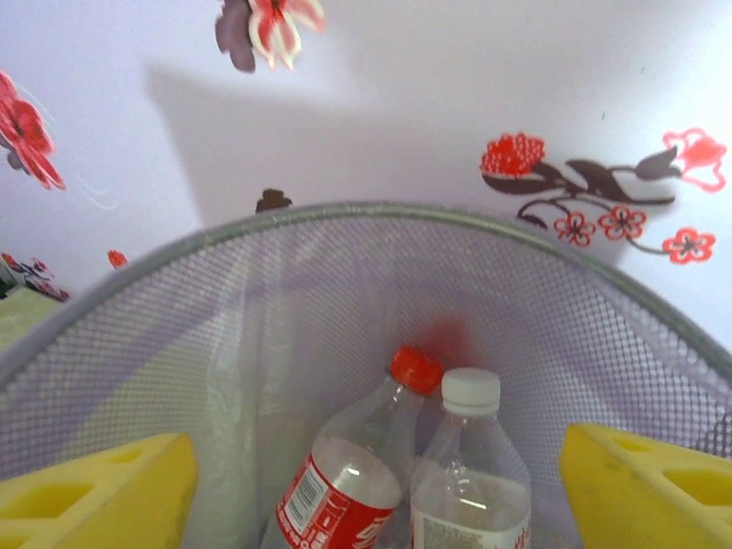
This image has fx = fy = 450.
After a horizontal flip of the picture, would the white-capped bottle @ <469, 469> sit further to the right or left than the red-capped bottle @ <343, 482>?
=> Left
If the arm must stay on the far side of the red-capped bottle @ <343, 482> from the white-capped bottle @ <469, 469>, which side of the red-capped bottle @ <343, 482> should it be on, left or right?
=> Left
